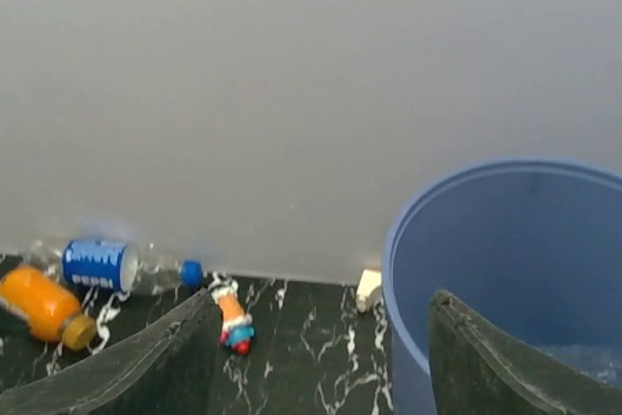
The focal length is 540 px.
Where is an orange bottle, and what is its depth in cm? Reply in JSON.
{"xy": [55, 316], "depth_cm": 63.0}
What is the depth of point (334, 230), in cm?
64.5
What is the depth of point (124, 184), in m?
0.638
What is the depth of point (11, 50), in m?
0.524
